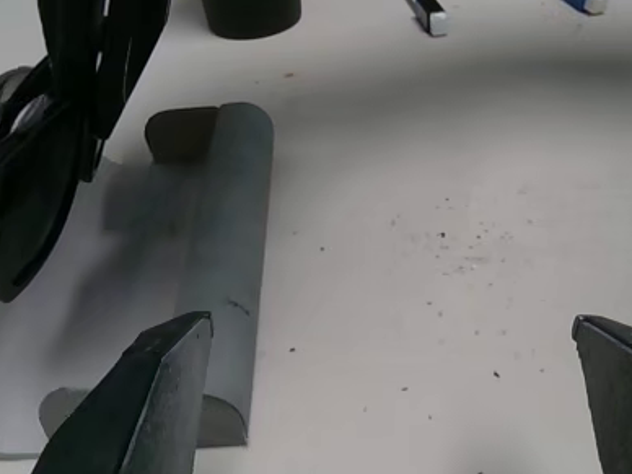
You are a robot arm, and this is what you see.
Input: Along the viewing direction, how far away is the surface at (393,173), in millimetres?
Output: That's 268 mm.
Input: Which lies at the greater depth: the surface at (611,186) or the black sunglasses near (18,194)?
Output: The surface at (611,186) is further.
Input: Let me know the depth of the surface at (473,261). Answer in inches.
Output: Estimated at 8.8 in.
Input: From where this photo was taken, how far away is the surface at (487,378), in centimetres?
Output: About 18.5 cm from the camera.
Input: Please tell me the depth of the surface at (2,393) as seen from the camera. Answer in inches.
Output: Roughly 7.6 in from the viewpoint.
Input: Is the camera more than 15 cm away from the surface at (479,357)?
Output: yes
